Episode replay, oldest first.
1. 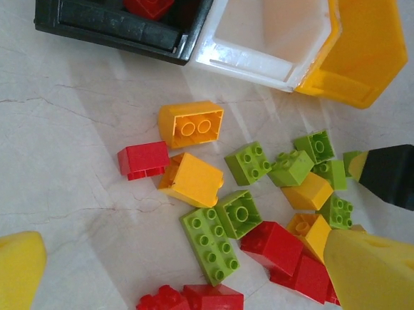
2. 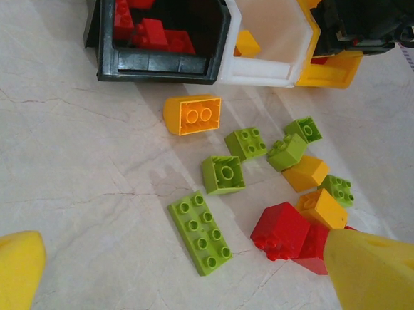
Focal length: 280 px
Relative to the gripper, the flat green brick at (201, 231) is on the right.
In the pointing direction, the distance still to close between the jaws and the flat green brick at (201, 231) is 11cm.
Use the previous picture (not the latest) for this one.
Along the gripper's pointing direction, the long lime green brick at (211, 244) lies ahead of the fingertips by 11cm.
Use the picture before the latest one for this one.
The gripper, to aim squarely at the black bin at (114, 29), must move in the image up.
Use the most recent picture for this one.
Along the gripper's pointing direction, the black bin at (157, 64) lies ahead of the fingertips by 18cm.
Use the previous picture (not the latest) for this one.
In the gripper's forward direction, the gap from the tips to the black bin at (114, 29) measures 16cm.
